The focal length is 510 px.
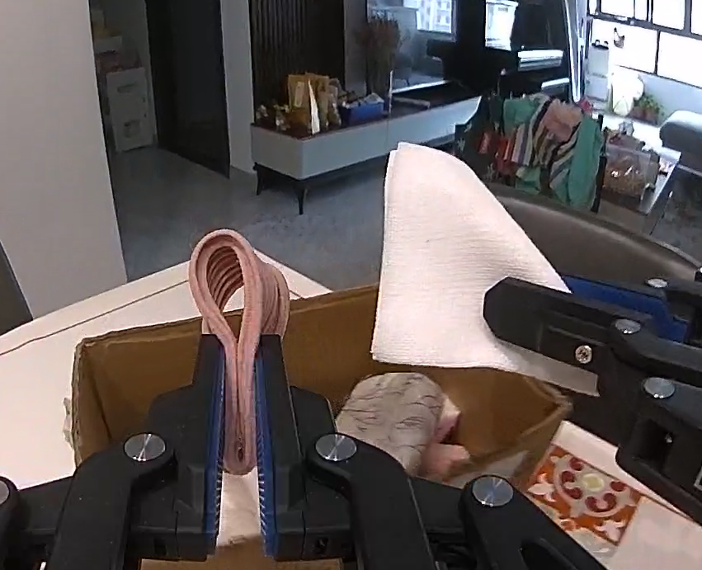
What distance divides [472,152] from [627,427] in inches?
52.30

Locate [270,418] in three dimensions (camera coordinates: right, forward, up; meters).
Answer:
(-0.014, 0.090, -0.024)

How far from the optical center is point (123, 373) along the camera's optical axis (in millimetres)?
274

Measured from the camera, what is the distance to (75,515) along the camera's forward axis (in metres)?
0.061

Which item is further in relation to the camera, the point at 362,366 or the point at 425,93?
the point at 425,93

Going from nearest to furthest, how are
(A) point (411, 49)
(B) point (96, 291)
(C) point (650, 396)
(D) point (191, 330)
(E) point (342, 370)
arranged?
(C) point (650, 396)
(D) point (191, 330)
(E) point (342, 370)
(B) point (96, 291)
(A) point (411, 49)

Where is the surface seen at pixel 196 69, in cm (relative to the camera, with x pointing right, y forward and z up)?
(-89.1, 273.2, 128.5)

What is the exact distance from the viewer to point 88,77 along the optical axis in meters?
1.108

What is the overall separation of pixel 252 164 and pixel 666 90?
4358mm

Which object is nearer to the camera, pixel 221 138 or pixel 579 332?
pixel 579 332

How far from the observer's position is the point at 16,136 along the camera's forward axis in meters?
1.027

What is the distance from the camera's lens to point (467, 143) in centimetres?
133.0

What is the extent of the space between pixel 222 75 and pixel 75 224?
64.78 inches

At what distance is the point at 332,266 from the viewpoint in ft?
6.796

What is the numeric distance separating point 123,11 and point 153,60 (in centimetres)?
51.5

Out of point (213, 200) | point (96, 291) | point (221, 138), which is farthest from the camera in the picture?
point (221, 138)

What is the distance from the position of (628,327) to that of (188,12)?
3134 mm

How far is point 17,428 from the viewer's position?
36.3 centimetres

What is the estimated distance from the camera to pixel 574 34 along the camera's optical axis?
393.4 cm

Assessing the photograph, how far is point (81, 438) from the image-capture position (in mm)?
199

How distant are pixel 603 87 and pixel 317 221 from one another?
409.9 centimetres

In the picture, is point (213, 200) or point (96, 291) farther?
point (213, 200)

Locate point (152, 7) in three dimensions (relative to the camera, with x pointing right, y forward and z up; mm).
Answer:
(-1244, 2773, 1821)
